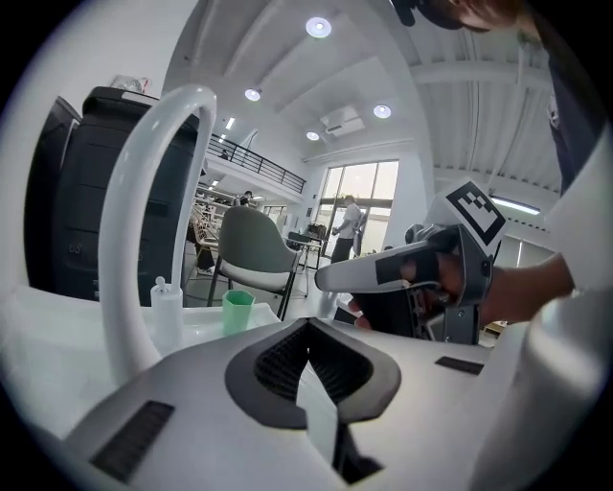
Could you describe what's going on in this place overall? This is a bright, high-ceilinged indoor space with a balcony railing, large windows and a person standing in the background. Up close, a gripper is near a white surface with a curved white pipe and a green cup, with a chair beyond. On the right, someone's hand is on a handheld device with a black-and-white square marker.
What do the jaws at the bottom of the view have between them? A thin, flat whitish piece
How far do you reckon the cup @ 236,313 is from pixel 364,336? Tell me briefly. They're about 0.26 metres apart.
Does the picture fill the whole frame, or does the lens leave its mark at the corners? The wide fisheye lens bends the view and leaves the corners dark.
Taking 0.13 metres as the threshold, is the cup @ 236,313 beyond it from the camera? yes
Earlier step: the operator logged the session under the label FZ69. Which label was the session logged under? FZ69
